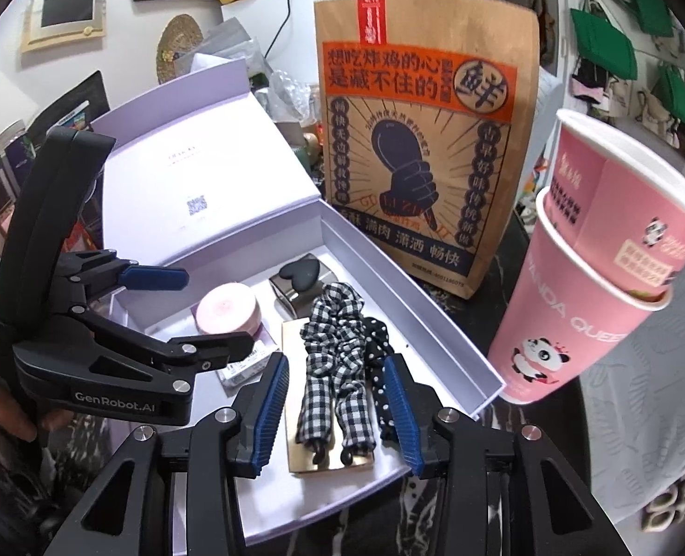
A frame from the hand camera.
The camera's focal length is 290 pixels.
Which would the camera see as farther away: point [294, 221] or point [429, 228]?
Point [294, 221]

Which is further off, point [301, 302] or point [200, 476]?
Point [301, 302]

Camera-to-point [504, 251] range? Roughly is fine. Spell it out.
Twenty-seven centimetres

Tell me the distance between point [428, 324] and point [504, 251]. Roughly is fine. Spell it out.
Sixteen centimetres

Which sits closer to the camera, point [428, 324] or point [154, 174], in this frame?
Point [428, 324]

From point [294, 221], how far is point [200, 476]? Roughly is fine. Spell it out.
Twenty-three centimetres

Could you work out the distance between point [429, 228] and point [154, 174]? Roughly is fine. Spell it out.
Twenty-nine centimetres

